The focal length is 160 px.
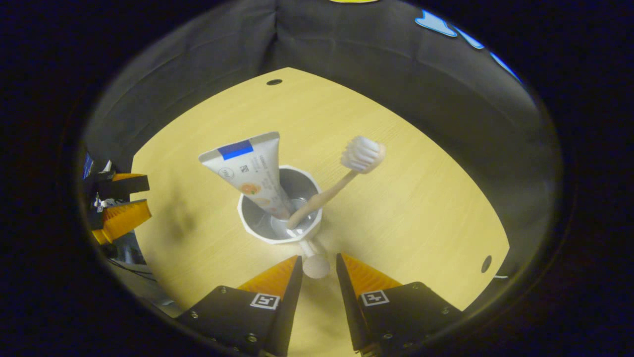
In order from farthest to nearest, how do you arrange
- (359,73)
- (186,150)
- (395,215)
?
1. (359,73)
2. (186,150)
3. (395,215)

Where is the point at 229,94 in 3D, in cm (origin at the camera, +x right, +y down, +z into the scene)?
(-26.9, -36.7, 38.6)

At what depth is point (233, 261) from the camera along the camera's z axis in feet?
0.68

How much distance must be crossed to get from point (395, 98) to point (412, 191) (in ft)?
1.22

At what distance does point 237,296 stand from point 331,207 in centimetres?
19.6

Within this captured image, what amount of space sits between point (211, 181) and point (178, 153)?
0.19 metres

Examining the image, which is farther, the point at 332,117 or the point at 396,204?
the point at 332,117

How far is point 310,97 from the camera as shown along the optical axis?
0.36 meters

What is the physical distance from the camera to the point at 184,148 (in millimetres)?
308

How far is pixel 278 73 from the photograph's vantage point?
17.13 inches

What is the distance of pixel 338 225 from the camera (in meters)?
0.23

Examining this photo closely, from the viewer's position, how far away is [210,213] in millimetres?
239

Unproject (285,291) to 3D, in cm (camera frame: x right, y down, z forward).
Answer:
(-1.7, 6.9, 8.3)

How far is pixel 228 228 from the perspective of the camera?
0.752ft

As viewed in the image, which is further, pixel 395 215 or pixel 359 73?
pixel 359 73

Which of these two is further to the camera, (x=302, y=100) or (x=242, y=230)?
(x=302, y=100)

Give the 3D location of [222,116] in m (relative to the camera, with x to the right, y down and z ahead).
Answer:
(-0.236, -0.233, 0.340)

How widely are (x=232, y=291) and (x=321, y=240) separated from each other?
163mm

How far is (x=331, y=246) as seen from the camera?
21.7 cm

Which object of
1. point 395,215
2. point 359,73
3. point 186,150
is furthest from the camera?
point 359,73

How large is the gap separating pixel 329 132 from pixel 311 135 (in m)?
0.04

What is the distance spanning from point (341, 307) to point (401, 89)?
1.962 ft

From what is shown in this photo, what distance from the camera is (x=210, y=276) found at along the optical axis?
0.633 ft
